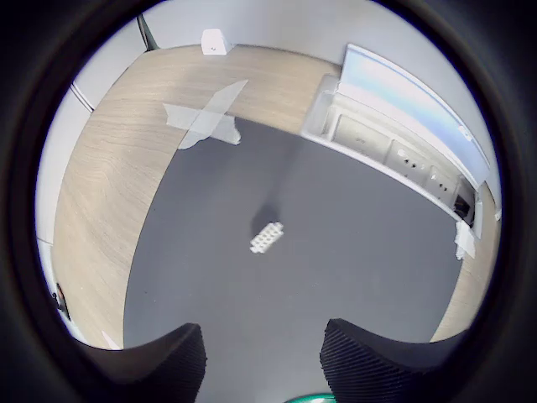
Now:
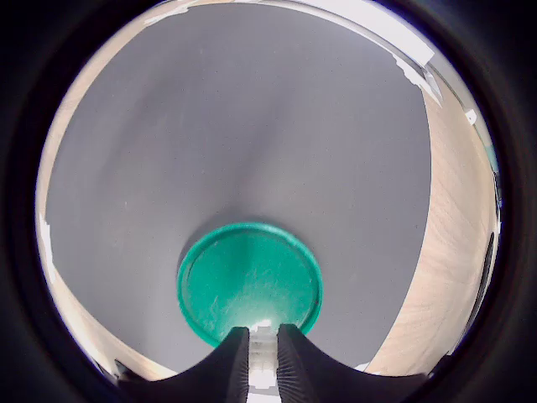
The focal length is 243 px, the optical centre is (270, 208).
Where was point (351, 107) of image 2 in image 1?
[394, 333]
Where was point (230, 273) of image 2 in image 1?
out of view
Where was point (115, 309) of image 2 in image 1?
out of view
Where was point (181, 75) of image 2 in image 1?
[276, 325]
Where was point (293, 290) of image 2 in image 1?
out of view
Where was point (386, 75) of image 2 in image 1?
[438, 273]
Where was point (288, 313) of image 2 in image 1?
out of view
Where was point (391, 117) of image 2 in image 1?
[420, 322]
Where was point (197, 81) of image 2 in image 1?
[292, 334]
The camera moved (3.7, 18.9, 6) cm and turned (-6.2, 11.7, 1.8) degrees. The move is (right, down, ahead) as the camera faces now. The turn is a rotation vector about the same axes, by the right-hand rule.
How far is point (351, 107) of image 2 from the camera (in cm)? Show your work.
Same point in image 1: (394, 333)
Lens distortion: too large to triangulate
Estimated depth ~ 15.5 cm
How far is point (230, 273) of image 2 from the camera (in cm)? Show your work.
Same point in image 1: out of view, so can't triangulate
Estimated depth ~ 13.0 cm
